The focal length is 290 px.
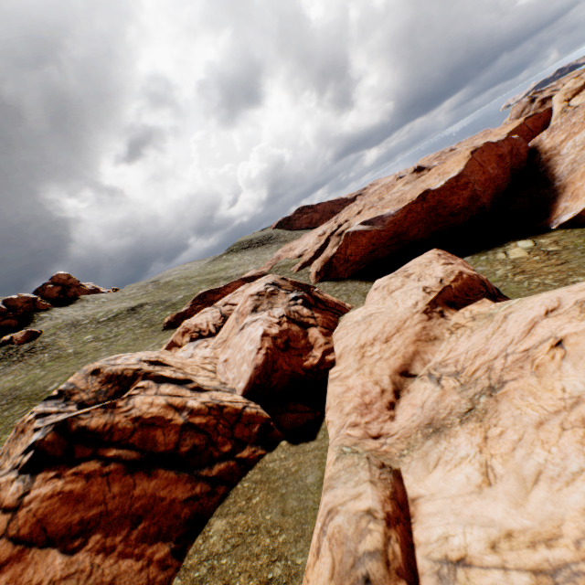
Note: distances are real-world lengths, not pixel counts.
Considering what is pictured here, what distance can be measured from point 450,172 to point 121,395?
143 feet

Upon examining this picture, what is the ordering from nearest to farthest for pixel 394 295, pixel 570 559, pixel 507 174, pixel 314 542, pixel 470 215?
pixel 570 559
pixel 314 542
pixel 394 295
pixel 470 215
pixel 507 174

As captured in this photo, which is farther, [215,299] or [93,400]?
[215,299]

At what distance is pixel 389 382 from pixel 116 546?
14.0 meters

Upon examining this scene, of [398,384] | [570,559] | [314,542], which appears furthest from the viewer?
[398,384]

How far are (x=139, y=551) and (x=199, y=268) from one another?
6627cm

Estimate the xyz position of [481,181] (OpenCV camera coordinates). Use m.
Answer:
(24.76, -14.57, 38.38)

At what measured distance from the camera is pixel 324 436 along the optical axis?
15.7 metres

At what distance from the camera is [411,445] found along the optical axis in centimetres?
1297

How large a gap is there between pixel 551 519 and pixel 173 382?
17.6 meters

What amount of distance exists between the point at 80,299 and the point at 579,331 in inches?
2945

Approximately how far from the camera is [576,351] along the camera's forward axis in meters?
9.96

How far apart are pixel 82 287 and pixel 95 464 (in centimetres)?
6534

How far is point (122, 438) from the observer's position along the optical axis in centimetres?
1431

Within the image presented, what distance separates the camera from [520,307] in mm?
14055

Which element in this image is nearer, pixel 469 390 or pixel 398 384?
pixel 469 390

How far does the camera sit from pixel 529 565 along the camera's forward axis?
7188 millimetres

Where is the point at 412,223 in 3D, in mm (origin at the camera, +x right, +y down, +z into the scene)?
(15757, -9047, 38344)

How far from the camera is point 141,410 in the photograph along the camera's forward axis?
15.5 m

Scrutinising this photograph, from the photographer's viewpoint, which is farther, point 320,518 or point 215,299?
point 215,299

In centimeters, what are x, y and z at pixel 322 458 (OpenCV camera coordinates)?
(146, 813, 1434)

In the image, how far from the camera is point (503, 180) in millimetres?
42219

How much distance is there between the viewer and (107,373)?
18109mm
